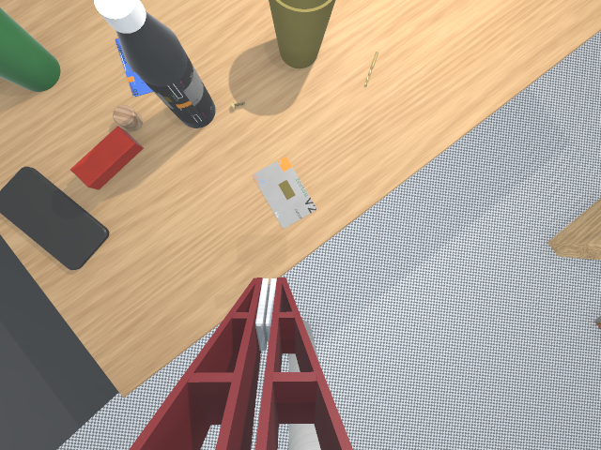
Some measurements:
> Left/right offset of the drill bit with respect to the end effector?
right: 11.4 centimeters
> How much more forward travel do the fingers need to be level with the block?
about 25.0 centimeters
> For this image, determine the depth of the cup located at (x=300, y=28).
about 27.3 centimeters
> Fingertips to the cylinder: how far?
about 35.1 centimeters
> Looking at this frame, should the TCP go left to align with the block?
yes
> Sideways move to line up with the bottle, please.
left: 11.4 centimeters
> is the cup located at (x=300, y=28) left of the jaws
no
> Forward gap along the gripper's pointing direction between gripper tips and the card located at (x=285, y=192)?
about 25.0 centimeters
